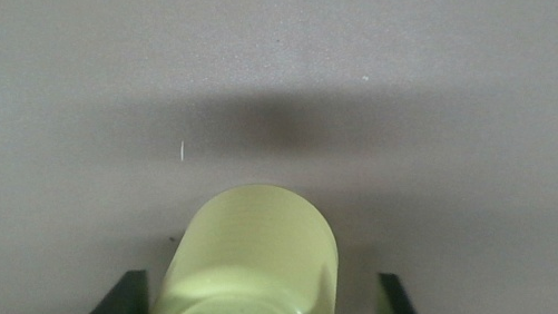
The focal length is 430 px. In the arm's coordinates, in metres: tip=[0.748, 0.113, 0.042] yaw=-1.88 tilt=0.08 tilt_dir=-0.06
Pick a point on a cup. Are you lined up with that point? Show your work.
Cup: pixel (254, 239)
Spot straight below the gripper: (266, 287)
Gap right in the picture: about -0.003 m
Gap up in the picture: about 0.024 m
Picture right, in the arm's axes = (cos(yaw), sin(yaw)) = (cos(-1.88), sin(-1.88)) = (-0.304, -0.953)
Picture up, in the arm's axes = (-sin(yaw), cos(yaw)) = (0.953, -0.304)
Move = gap right * picture right + gap up * picture up = -0.003 * (-0.304, -0.953) + 0.024 * (0.953, -0.304) = (0.024, -0.004) m
Target = tip + move = (0.748, 0.113) + (0.024, -0.004) = (0.772, 0.109) m
Distance to move = sqrt(0.024^2 + (-0.004)^2) = 0.024 m
Lined up (within 0.02 m)? 0.024 >= 0.02, so no
